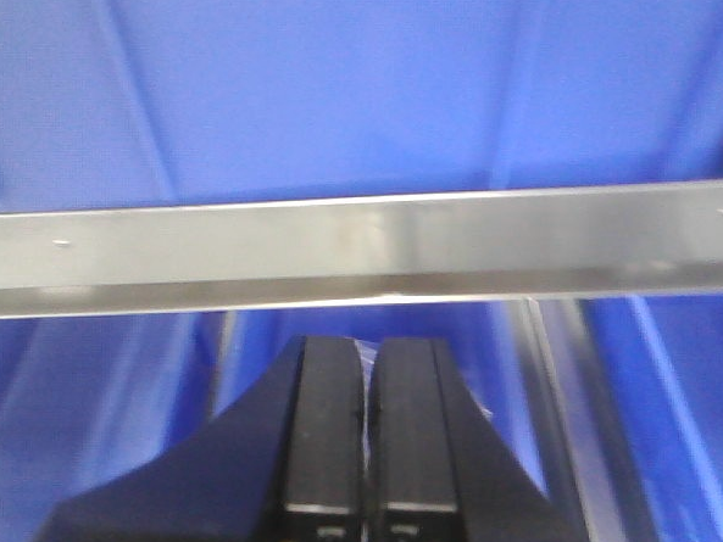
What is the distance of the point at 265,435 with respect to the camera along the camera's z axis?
81 mm

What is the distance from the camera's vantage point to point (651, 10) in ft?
0.87

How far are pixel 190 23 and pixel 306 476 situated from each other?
23.5cm

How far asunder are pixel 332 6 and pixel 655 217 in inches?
8.77

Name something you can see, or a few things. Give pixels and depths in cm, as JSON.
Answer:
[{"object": "steel shelf rail", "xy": [366, 247], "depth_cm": 36.0}]

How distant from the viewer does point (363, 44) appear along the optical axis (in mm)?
270

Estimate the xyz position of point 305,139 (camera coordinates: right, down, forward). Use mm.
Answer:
(-29, -68, 307)

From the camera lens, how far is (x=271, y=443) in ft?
0.26

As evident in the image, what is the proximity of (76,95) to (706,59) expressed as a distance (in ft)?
0.98

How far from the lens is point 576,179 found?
34.0 cm

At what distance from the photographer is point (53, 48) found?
26.2cm

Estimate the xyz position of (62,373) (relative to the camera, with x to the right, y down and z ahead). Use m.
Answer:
(-0.437, 0.149, 0.888)

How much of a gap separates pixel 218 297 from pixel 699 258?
11.91 inches

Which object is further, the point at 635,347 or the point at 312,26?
the point at 635,347

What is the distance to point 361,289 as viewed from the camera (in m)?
0.39

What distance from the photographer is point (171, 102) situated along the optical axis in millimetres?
288

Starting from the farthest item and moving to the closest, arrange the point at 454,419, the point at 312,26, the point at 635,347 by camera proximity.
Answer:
1. the point at 635,347
2. the point at 312,26
3. the point at 454,419

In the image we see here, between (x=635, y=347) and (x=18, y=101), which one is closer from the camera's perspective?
(x=18, y=101)
